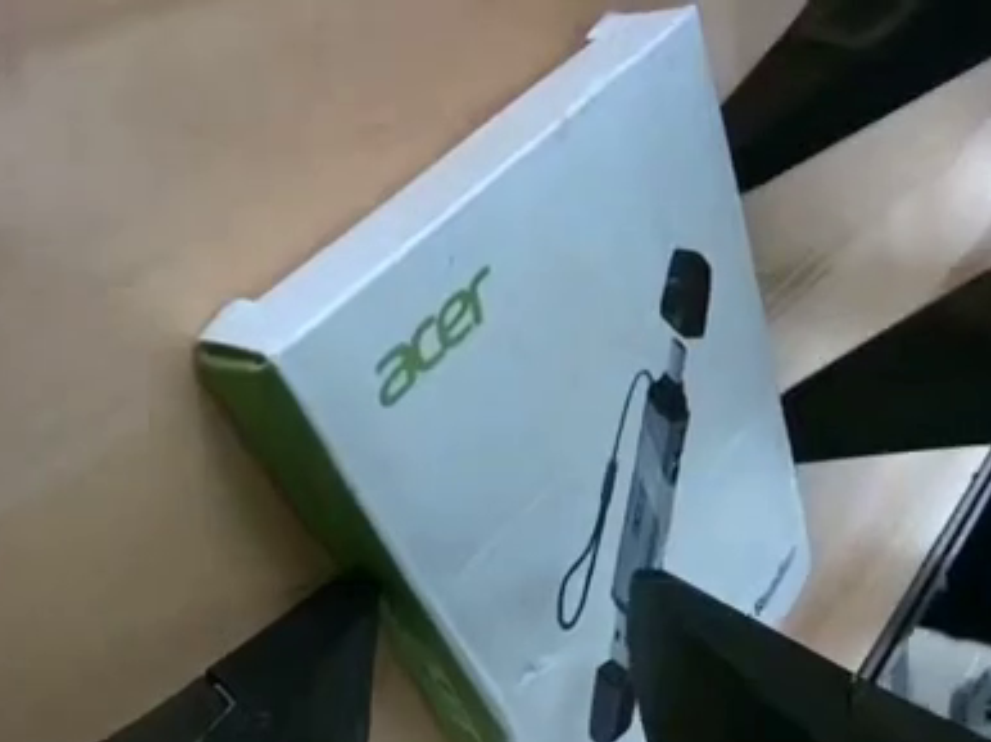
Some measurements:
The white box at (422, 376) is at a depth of 3.7 inches.
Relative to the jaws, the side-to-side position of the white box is 0.5 inches left.
